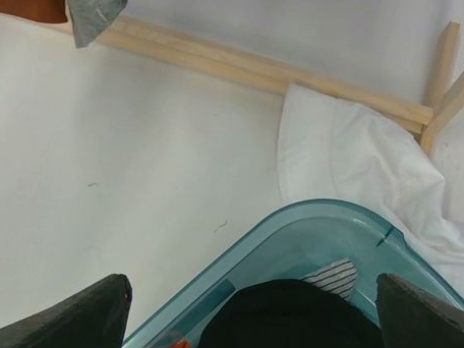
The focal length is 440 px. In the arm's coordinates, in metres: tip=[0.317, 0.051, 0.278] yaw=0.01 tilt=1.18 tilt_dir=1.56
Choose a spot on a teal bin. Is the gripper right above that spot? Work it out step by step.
Teal bin: at (315, 233)
Spot straight below the gripper: (242, 330)
Gap right in the image ≈ 0.061 m
Gap up in the image ≈ 0.078 m
Image right, in the arm's axes = (cos(yaw), sin(yaw)) = (cos(0.01), sin(0.01)) = (1.000, 0.010)
Image up, in the arm's axes = (-sin(yaw), cos(yaw)) = (-0.010, 1.000)
Move = gap right · image right + gap up · image up = 0.061 · (1.000, 0.010) + 0.078 · (-0.010, 1.000) = (0.060, 0.079) m
Target = tip + move = (0.317, 0.051) + (0.060, 0.079) = (0.377, 0.130) m
Length of the move = √(0.060² + 0.079²) = 0.099 m
Lined up (within 0.02 m)? 0.099 ≥ 0.02, so no
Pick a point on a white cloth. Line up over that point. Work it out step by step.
White cloth: at (354, 160)
Spot straight below the gripper: (242, 330)
Gap right in the image ≈ 0.108 m
Gap up in the image ≈ 0.162 m
Image right, in the arm's axes = (cos(yaw), sin(yaw)) = (cos(0.01), sin(0.01)) = (1.000, 0.010)
Image up, in the arm's axes = (-sin(yaw), cos(yaw)) = (-0.010, 1.000)
Move = gap right · image right + gap up · image up = 0.108 · (1.000, 0.010) + 0.162 · (-0.010, 1.000) = (0.106, 0.163) m
Target = tip + move = (0.317, 0.051) + (0.106, 0.163) = (0.423, 0.214) m
Length of the move = √(0.106² + 0.163²) = 0.194 m
Lined up already (within 0.02 m)? 0.194 ≥ 0.02, so no
